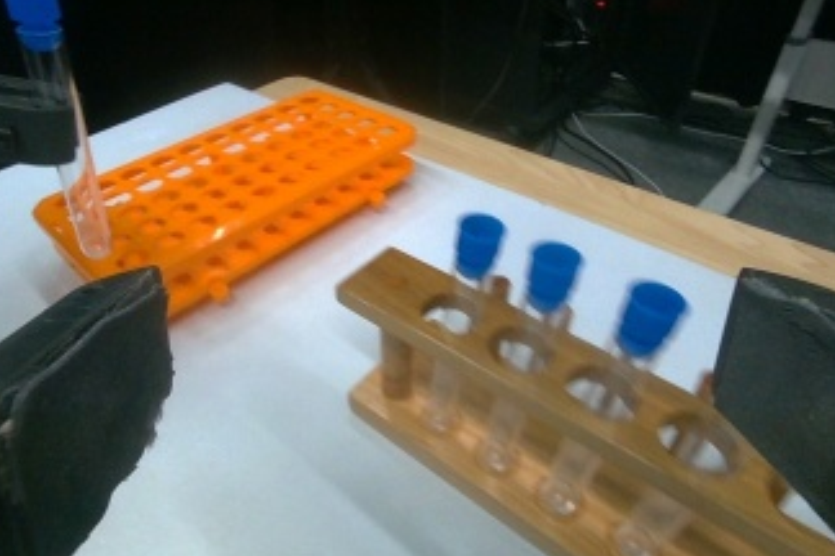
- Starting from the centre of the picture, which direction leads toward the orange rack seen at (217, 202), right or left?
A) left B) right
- A
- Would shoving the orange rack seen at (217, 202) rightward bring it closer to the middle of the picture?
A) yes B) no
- A
